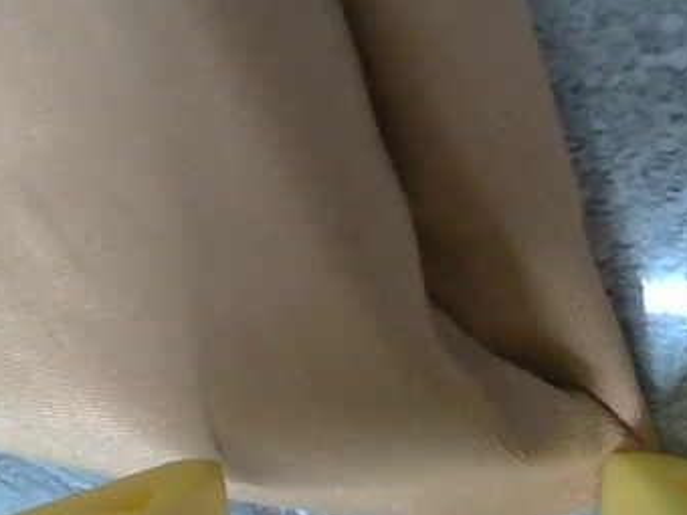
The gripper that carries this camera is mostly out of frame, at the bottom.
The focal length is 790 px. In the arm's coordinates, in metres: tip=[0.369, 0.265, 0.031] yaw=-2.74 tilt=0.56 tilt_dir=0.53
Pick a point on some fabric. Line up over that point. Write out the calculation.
Fabric: at (162, 152)
Where the gripper would land: (425, 483)
Error right in the image ≈ -0.032 m
Error up in the image ≈ 0.037 m
Image right, in the arm's axes = (cos(yaw), sin(yaw)) = (cos(-2.74), sin(-2.74)) = (-0.920, -0.391)
Image up, in the arm's axes = (-sin(yaw), cos(yaw)) = (0.391, -0.920)
Move = error right * image right + error up * image up = -0.032 * (-0.920, -0.391) + 0.037 * (0.391, -0.920) = (0.044, -0.022) m
Goal = tip + move = (0.369, 0.265) + (0.044, -0.022) = (0.413, 0.243) m
Distance to move = sqrt(0.044^2 + (-0.022)^2) = 0.049 m
Already lined up (within 0.02 m)? 0.049 >= 0.02, so no
